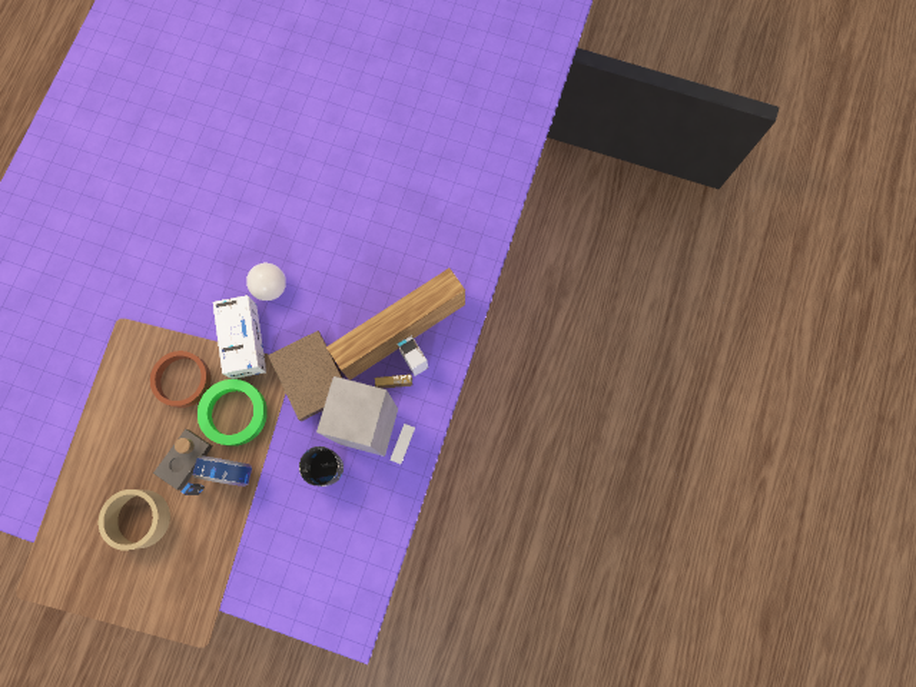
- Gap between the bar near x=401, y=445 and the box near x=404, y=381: 2.5in
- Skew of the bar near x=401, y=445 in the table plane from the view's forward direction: 20 deg
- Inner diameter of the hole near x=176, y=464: 1.0in
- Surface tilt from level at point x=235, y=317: 0 deg
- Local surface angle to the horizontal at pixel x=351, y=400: 0 deg
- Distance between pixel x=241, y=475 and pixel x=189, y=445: 4.2in
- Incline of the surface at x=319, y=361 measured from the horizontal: 0 deg
